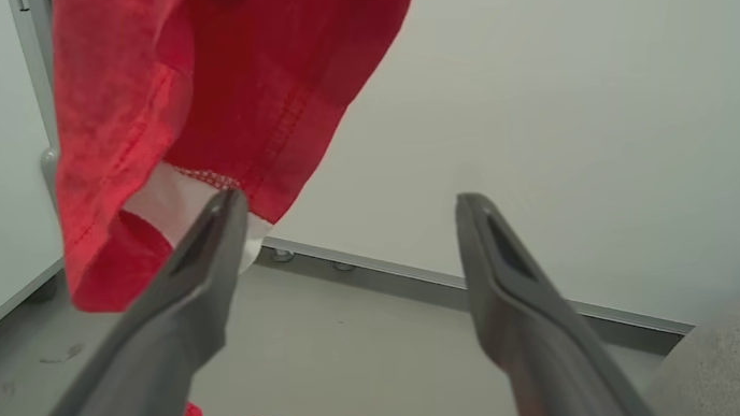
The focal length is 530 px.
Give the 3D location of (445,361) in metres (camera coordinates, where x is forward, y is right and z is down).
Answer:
(0.757, 0.103, 0.212)

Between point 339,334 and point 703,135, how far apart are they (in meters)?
0.526

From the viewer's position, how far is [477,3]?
22.99 inches

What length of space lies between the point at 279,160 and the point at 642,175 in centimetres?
60.1

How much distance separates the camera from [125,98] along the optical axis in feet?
0.404

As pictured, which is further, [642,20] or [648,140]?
[648,140]

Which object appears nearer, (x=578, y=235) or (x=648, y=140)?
(x=648, y=140)

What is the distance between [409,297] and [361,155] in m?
0.264

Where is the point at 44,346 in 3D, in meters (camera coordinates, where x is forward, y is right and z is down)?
(0.735, -0.465, 0.200)

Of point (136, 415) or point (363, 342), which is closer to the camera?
point (136, 415)

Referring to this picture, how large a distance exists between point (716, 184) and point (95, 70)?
0.681 meters

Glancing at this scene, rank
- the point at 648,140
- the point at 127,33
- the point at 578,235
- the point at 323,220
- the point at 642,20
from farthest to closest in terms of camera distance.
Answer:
the point at 323,220, the point at 578,235, the point at 648,140, the point at 642,20, the point at 127,33

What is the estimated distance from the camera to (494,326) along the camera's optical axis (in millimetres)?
87

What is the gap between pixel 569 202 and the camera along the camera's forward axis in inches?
26.78

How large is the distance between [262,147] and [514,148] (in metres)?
0.558

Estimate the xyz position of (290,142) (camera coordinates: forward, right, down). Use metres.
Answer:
(0.145, -0.022, -0.018)

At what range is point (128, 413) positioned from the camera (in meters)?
0.065

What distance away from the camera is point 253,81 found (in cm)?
13.7

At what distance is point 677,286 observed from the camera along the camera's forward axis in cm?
70.3

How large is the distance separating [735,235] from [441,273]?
0.360 m

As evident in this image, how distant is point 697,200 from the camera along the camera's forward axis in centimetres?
64.0

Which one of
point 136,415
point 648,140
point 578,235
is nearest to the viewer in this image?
point 136,415

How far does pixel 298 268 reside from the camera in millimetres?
902
